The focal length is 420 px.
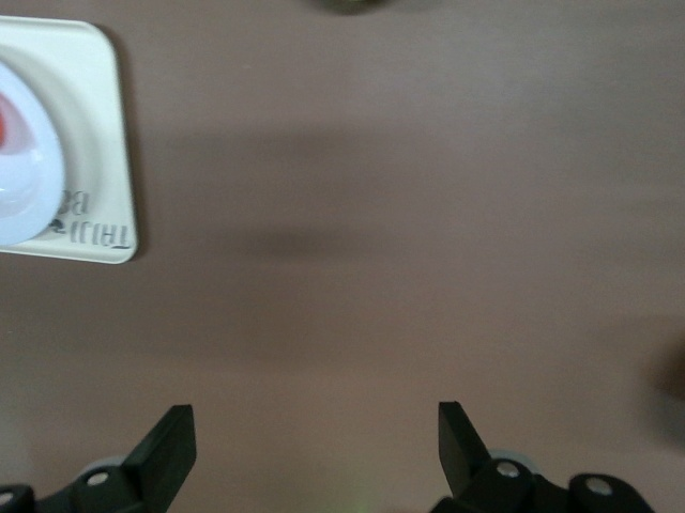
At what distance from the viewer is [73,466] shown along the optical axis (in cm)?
66.0

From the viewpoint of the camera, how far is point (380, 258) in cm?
47.9

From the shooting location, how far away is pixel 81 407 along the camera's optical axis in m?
0.612

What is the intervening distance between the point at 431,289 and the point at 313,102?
0.246m

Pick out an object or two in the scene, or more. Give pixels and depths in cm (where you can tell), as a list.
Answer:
- orange [1,123]
- tray [102,139]: 46.3 cm
- plate [27,181]: 48.9 cm

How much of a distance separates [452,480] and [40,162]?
55.4cm

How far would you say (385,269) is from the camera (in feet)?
1.587

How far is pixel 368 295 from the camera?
1.632 ft

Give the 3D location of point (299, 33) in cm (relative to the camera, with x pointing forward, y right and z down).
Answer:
(40.7, -4.5, -22.2)

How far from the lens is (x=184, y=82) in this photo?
1.429 feet

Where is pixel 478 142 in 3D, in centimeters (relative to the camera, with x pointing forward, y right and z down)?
(42.4, 13.7, -11.9)

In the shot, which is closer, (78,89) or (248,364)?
(78,89)

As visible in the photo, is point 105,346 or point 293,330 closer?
point 293,330

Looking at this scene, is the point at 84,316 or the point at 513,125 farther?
the point at 84,316

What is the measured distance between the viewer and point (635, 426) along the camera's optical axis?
1.708 ft

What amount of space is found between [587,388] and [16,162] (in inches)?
29.06

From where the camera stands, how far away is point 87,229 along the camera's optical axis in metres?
0.505

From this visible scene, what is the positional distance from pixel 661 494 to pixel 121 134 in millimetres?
818
